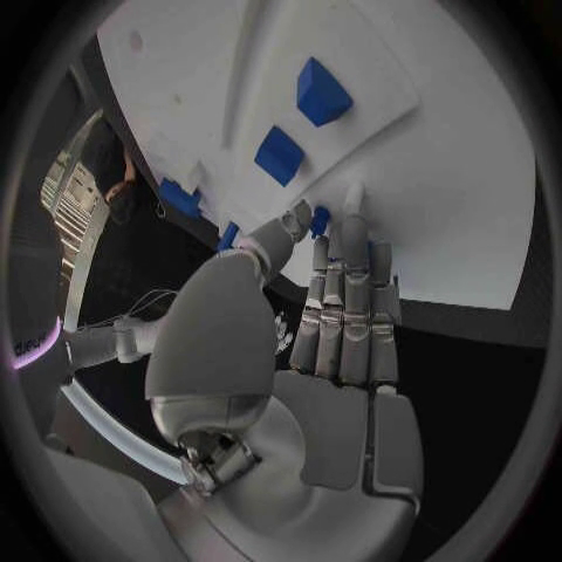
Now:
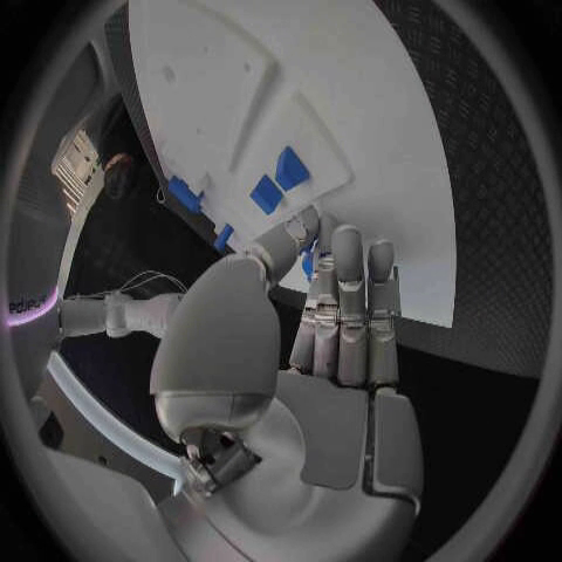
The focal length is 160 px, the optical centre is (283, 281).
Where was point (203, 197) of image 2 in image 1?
[199, 196]
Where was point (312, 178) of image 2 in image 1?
[355, 107]
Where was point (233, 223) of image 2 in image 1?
[238, 219]
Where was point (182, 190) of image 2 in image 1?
[175, 193]
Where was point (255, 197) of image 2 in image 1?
[264, 159]
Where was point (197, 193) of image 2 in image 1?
[191, 192]
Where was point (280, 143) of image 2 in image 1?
[296, 62]
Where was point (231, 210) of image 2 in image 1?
[233, 202]
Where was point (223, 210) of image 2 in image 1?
[223, 206]
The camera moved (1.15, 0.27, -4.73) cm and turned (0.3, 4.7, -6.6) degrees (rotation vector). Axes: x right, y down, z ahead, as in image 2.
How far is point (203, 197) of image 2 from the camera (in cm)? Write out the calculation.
In image 1: (199, 196)
Lens distortion: too large to triangulate
Depth by eye ~ 24.8 cm
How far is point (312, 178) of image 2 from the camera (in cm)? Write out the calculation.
In image 1: (355, 107)
Lens distortion: too large to triangulate
Depth by eye ~ 9.5 cm
